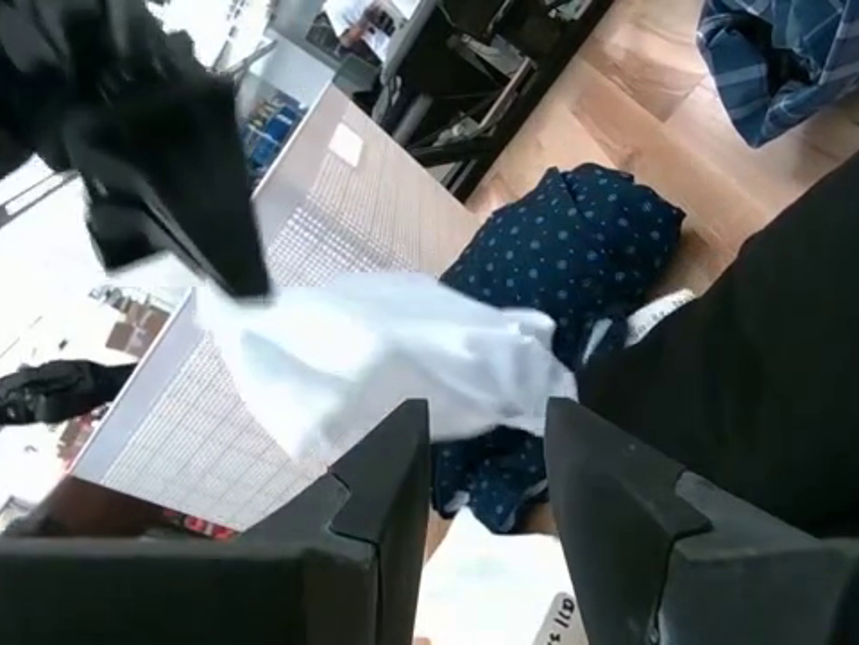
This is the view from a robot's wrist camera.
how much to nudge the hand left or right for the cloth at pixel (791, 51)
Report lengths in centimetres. From here, 14.8 cm to the right.
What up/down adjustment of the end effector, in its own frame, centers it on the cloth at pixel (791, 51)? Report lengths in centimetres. It's 8.1 cm up.
